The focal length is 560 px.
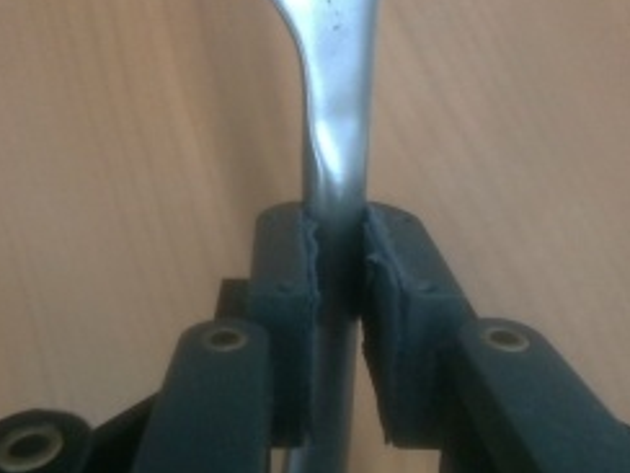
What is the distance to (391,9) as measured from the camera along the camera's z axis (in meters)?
0.165

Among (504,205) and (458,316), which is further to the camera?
(504,205)

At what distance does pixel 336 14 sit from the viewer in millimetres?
91

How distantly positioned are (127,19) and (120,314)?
0.088 metres

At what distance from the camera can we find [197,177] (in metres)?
0.160

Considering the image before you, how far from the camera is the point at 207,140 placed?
0.526 ft

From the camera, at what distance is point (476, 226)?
0.522 feet

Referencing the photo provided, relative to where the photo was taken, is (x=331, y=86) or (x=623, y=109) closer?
(x=331, y=86)

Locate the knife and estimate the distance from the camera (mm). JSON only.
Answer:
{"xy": [324, 55], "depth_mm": 92}

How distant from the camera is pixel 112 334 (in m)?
0.156

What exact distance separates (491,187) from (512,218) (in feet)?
0.034

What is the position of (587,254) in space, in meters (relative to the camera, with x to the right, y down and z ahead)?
(0.075, 0.005, 0.159)

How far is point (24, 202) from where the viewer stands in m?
0.159

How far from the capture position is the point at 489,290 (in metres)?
0.158

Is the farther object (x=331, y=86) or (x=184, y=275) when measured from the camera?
(x=184, y=275)

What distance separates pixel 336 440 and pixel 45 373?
0.098 m

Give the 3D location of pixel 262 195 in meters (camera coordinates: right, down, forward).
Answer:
(-0.015, -0.012, 0.159)

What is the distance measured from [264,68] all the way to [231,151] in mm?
27
